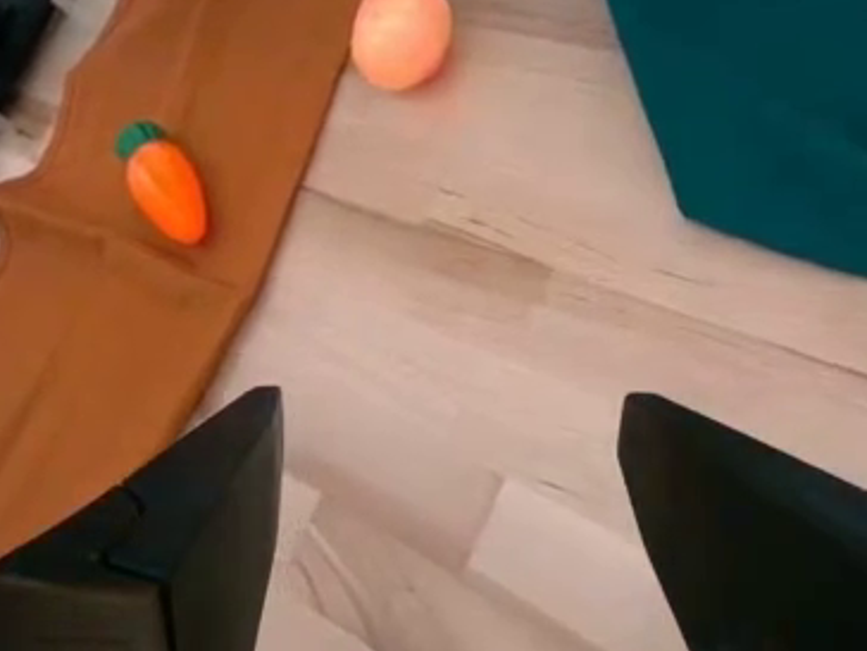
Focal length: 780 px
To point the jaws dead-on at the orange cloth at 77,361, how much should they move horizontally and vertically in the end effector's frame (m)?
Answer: It's 0.189 m to the left and 0.148 m down in the gripper's frame.
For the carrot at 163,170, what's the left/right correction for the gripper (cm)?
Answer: Probably 13.1 cm to the left.
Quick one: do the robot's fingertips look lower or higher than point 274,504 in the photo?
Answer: In the photo, the robot's fingertips appear higher than point 274,504.
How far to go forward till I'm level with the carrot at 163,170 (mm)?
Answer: That'd be 346 mm.
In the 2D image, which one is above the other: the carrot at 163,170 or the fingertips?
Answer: In the 2D image, the carrot at 163,170 is above the fingertips.
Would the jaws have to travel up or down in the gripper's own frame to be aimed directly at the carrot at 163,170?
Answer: In gripper coordinates, pointing straight at the carrot at 163,170 requires the gripper to move down.
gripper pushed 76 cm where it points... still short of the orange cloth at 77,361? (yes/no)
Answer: No.
